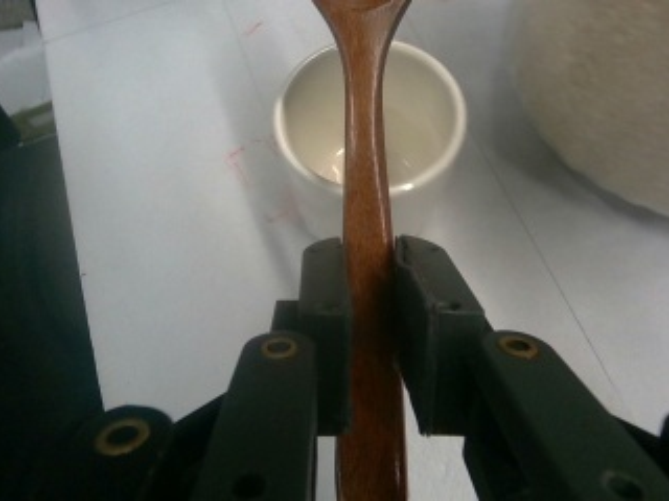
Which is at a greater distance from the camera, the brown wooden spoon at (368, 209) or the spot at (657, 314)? The spot at (657, 314)
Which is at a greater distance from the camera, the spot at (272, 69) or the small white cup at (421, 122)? The spot at (272, 69)
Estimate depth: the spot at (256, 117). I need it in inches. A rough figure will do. 9 inches
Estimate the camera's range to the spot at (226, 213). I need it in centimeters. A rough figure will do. 22 centimeters
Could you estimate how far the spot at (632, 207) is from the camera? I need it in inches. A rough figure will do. 8 inches
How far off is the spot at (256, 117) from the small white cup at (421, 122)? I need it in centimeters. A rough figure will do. 10 centimeters
